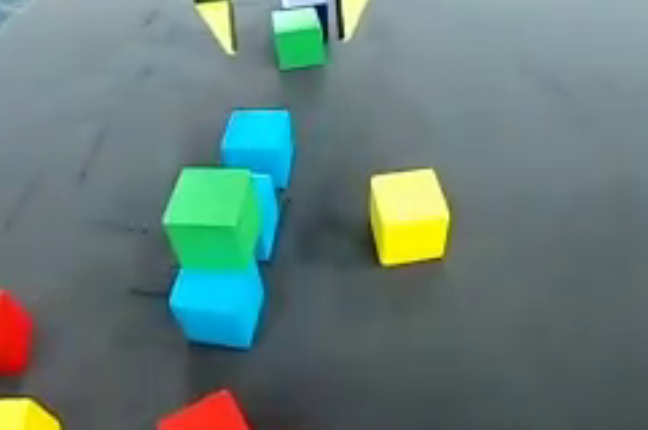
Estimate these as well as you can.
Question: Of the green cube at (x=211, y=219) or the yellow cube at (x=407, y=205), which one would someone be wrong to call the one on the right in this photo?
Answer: The green cube.

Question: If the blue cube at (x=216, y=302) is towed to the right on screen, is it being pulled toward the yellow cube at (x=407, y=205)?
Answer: Yes.

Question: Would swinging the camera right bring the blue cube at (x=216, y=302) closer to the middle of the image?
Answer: No.

